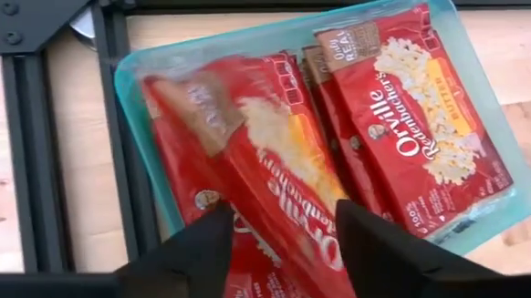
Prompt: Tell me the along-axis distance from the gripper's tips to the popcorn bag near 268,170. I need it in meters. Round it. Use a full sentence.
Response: The along-axis distance from the fingertips to the popcorn bag near 268,170 works out to 0.05 m.

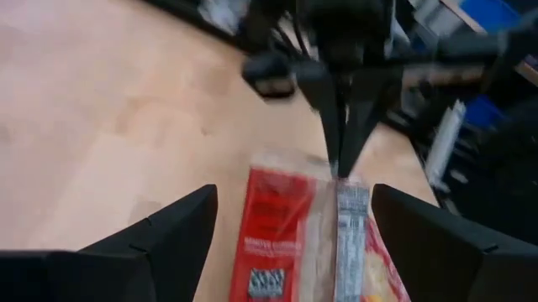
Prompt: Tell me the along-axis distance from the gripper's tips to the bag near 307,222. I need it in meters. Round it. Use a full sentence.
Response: The along-axis distance from the fingertips to the bag near 307,222 works out to 0.06 m.

